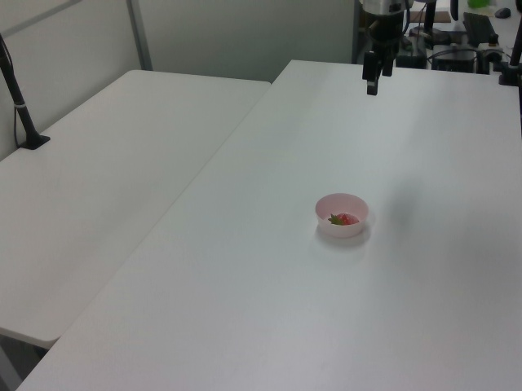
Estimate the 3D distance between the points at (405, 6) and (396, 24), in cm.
3.6
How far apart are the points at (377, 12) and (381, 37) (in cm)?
5.4
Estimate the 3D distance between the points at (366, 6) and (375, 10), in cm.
2.3
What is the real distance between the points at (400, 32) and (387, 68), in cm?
12.2
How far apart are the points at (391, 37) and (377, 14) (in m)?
0.058
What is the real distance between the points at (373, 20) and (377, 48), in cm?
5.7
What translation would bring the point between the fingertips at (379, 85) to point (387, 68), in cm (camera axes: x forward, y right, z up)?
1.6, 2.0, 4.0
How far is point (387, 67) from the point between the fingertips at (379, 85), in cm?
4.9
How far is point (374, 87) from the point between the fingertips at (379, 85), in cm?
5.5
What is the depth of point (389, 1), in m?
0.937
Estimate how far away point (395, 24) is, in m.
0.976
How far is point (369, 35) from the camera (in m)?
1.006
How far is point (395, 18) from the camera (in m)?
0.973
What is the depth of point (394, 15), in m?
0.990
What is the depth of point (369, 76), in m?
1.019
